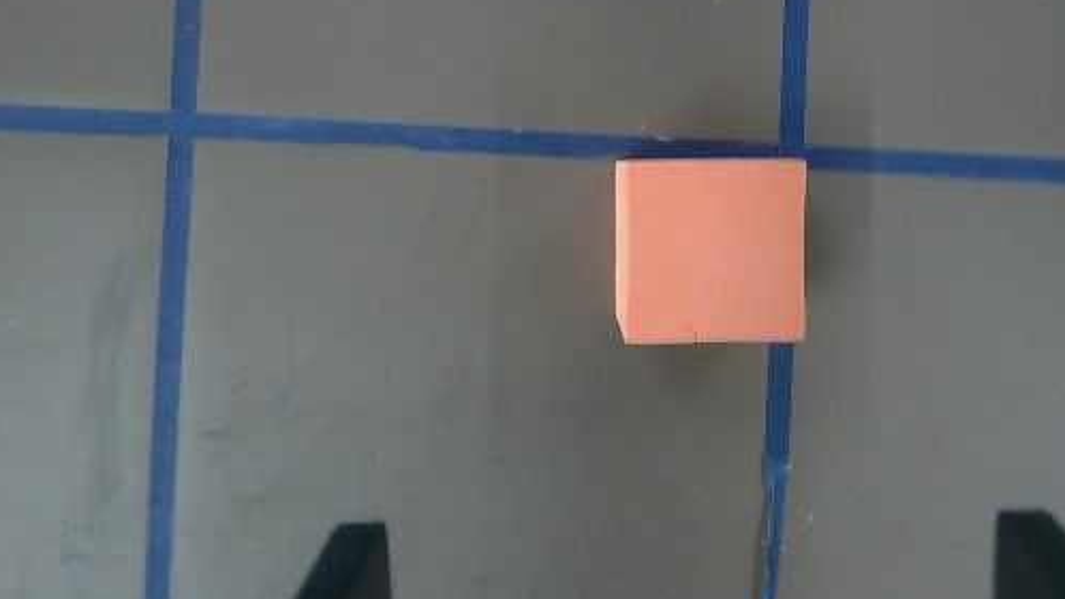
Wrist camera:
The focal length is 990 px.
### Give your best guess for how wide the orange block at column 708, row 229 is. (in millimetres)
Close to 62 millimetres.

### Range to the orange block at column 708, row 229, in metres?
0.327 metres or so.

